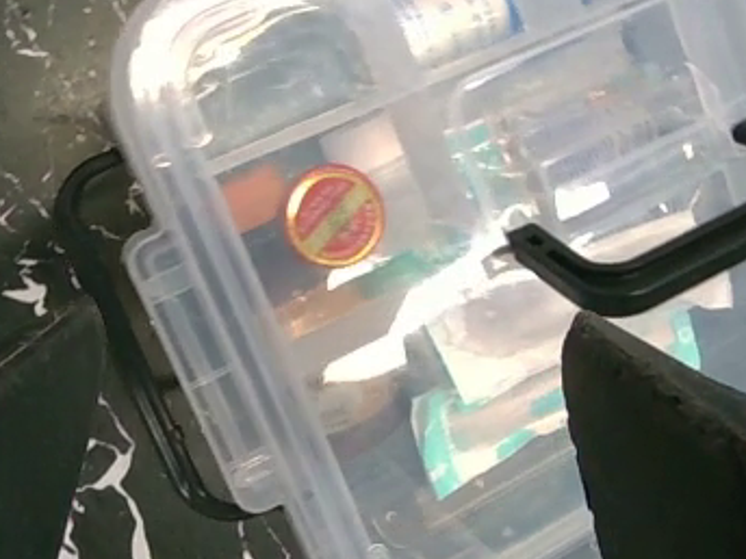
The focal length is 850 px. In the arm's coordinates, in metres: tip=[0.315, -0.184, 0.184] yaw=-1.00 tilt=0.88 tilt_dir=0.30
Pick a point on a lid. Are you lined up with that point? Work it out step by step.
Lid: pixel (538, 40)
Where the gripper would land if lowered vertically: (276, 298)
Error right in the image ~ 0.062 m
Error up in the image ~ 0.059 m
Image right, in the arm's axes = (cos(yaw), sin(yaw)) = (cos(-1.00), sin(-1.00)) = (0.540, -0.841)
Image up, in the arm's axes = (-sin(yaw), cos(yaw)) = (0.841, 0.540)
Move = error right * image right + error up * image up = 0.062 * (0.540, -0.841) + 0.059 * (0.841, 0.540) = (0.083, -0.020) m
Target = tip + move = (0.315, -0.184) + (0.083, -0.020) = (0.398, -0.204) m
Length of the move = sqrt(0.083**2 + (-0.020)**2) = 0.085 m
Lined up (within 0.02 m)? 0.085 >= 0.02, so no
